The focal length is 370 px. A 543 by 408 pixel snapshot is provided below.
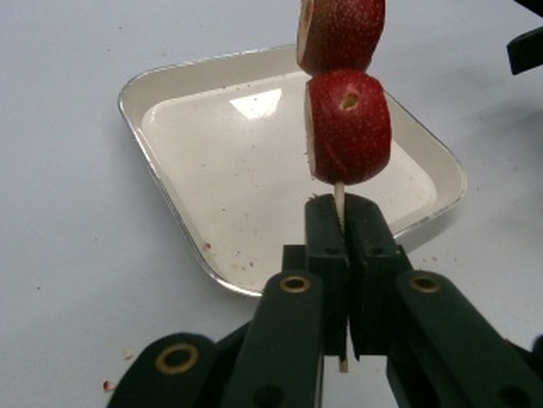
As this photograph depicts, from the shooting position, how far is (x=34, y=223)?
0.544ft

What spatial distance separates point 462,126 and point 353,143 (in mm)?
205

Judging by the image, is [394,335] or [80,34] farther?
[80,34]

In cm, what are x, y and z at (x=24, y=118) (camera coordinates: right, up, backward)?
(-12.8, 4.5, -20.2)

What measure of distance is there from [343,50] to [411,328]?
69 mm

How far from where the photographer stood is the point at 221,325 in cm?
14.8

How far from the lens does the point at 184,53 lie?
257 mm

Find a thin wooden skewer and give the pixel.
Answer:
[340,198]

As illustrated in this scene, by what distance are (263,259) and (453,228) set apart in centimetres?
10.7

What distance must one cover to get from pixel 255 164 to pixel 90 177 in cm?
8.0

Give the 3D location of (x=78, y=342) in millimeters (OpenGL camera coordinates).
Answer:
(-69, -50, -139)

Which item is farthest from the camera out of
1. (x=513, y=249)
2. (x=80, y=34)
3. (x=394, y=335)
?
(x=80, y=34)

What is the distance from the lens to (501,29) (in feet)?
1.191

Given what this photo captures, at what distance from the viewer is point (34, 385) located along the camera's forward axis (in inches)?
5.08

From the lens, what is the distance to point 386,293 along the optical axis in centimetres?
7.2

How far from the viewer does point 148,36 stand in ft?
0.863

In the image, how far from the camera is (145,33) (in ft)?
0.870

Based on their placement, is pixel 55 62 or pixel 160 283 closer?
pixel 160 283
